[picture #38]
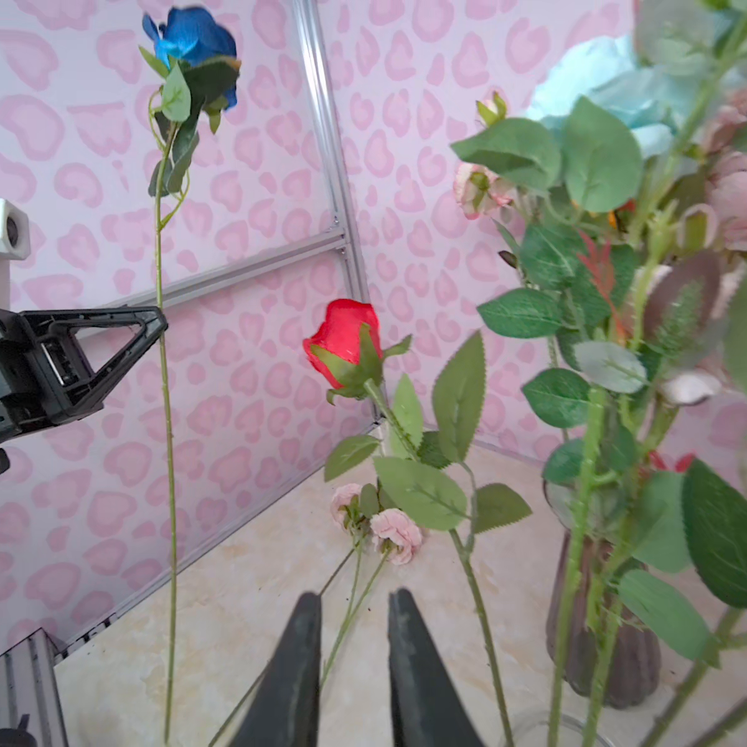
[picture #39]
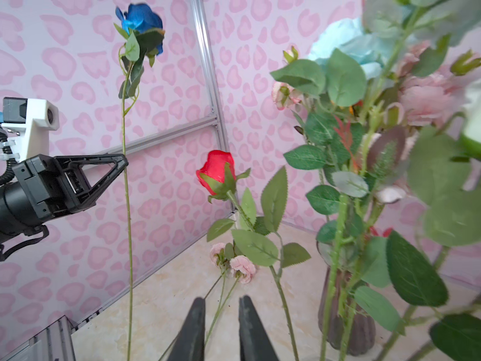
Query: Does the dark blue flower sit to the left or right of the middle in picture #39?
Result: Left.
